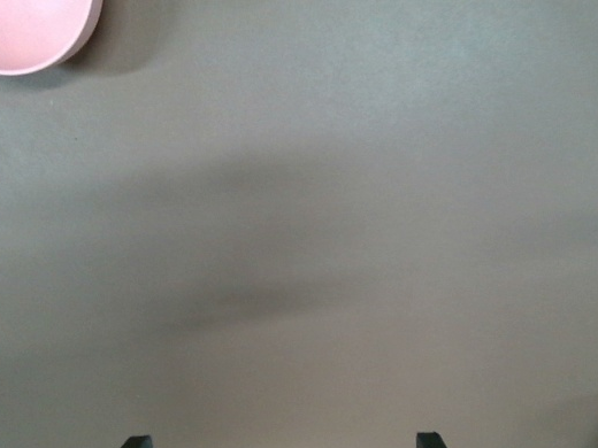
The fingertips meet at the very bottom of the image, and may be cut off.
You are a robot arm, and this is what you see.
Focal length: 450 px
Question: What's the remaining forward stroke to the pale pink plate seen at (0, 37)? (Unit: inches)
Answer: 7.1 inches

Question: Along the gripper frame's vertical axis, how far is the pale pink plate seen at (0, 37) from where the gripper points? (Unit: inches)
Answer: Up by 8.4 inches

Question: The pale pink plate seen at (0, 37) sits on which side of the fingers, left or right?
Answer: Left

